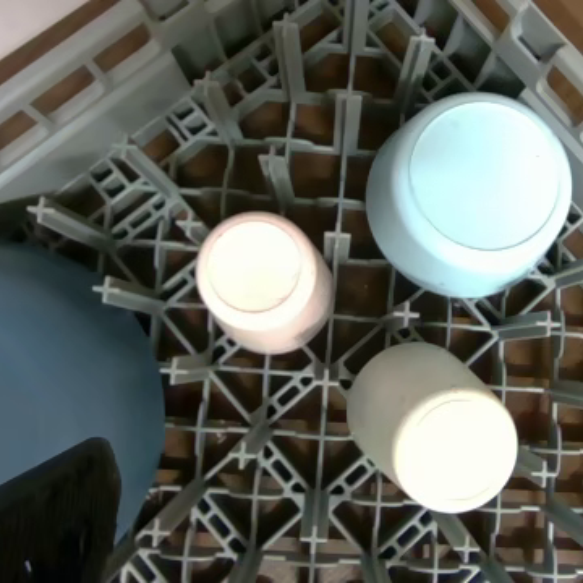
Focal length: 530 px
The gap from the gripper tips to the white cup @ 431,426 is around 5.4in.
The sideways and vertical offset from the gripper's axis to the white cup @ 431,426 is 1.1in right and 3.0in down.
